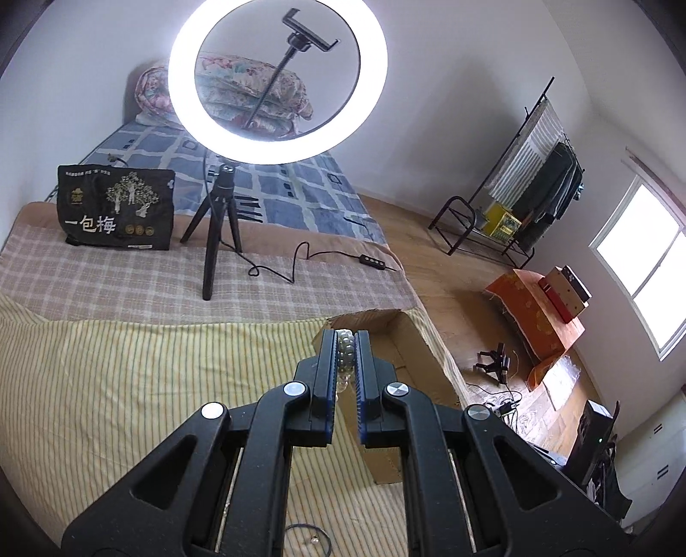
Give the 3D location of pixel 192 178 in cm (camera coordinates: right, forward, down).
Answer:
(-40.6, 59.6, -24.8)

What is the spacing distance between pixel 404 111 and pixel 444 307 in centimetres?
128.1

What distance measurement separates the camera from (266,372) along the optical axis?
335 millimetres

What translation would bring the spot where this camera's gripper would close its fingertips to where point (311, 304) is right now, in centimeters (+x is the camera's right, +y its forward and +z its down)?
(-5.9, 34.1, 2.7)

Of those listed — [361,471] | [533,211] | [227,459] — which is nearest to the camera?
[227,459]

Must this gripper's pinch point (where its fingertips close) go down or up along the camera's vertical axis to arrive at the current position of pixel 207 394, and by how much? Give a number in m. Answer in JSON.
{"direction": "down", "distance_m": 0.121}

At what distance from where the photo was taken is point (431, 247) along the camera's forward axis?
1.800m

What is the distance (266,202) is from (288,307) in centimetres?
35.3

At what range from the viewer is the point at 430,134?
5.496ft

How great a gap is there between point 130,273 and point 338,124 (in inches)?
15.22

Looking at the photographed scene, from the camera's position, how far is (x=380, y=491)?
265mm

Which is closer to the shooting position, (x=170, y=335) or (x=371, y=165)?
(x=170, y=335)

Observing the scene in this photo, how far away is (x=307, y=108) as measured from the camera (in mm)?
924

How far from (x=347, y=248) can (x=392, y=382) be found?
578 mm

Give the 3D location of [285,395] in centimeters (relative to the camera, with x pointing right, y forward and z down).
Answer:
(-1.8, 7.2, 3.8)

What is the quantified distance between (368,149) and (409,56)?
0.727m

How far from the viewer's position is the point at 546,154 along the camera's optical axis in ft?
5.128

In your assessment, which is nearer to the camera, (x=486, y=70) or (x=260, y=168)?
(x=260, y=168)

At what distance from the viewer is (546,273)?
249.3 centimetres

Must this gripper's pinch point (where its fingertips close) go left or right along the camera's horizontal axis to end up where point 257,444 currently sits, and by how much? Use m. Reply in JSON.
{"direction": "left", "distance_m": 0.021}

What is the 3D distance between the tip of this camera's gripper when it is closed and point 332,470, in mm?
262

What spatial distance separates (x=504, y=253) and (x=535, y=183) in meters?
1.195

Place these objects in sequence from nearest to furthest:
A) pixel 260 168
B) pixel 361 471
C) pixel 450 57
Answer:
pixel 361 471, pixel 260 168, pixel 450 57

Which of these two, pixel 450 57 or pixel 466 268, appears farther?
pixel 466 268

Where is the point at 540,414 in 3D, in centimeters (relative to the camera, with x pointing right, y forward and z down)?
(112.9, 102.7, 83.1)

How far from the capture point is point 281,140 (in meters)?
0.301

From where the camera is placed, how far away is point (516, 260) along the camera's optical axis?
279.5 centimetres
